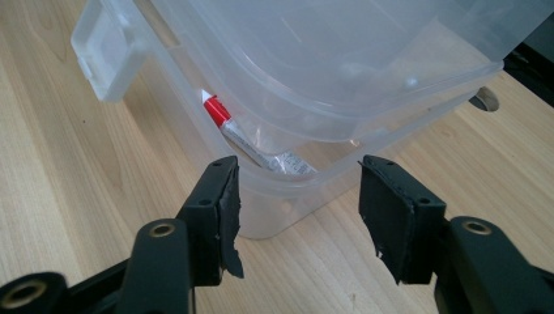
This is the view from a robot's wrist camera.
- What's the range from the camera to the spot at (410, 166)?
[a] 0.527 metres
[b] 2.048 metres
[c] 0.267 metres
[d] 1.039 metres
- [c]
- How much more depth does the spot at (331, 212) have than the spot at (316, 287), in metres?
- 0.032 metres.
- For this image, is the spot at (423, 151) less than 0.13 metres away from the camera?
[a] No
[b] Yes
- [a]
- Determine whether the spot at (99, 42) is positioned farther from the camera than the spot at (64, 102).
[a] No
[b] Yes
- [a]
- How far does the camera sit from the spot at (68, 100)?
[a] 0.137 metres
[b] 0.237 metres
- [b]
